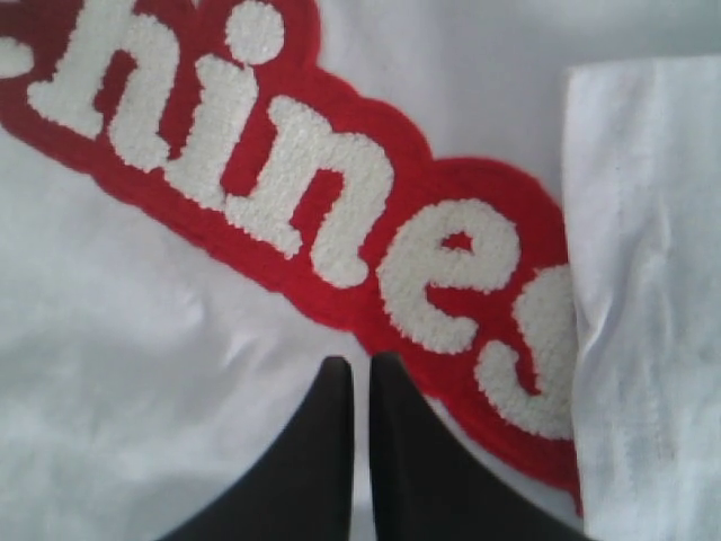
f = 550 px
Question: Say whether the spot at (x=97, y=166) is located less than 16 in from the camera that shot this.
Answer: yes

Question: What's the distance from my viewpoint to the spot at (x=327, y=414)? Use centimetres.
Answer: 9.0 cm

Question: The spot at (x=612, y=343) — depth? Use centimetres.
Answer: 12.8 cm

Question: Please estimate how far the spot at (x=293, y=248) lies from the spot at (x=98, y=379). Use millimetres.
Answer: 85 mm

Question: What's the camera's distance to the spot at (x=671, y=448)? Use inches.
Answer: 4.9 in

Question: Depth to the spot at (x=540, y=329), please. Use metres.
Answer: 0.141 m

